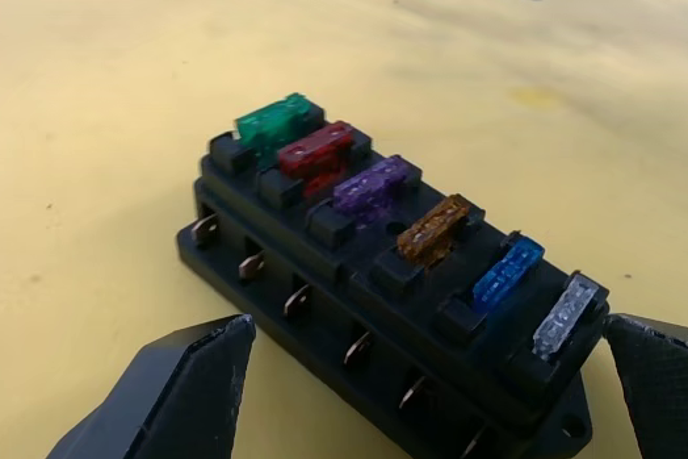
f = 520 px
Prompt: From the viewpoint of someone standing in front of the camera but facing toward the lens, on which side, right or left, does the blue fuse at column 494, row 286 sit relative to the green fuse at column 272, row 126?
Response: Left.

Prompt: If tape were laid horizontally from the left edge of the picture, which would it reach only using more tape, the green fuse at column 272, row 126 or the blue fuse at column 494, row 286?
Response: The blue fuse.

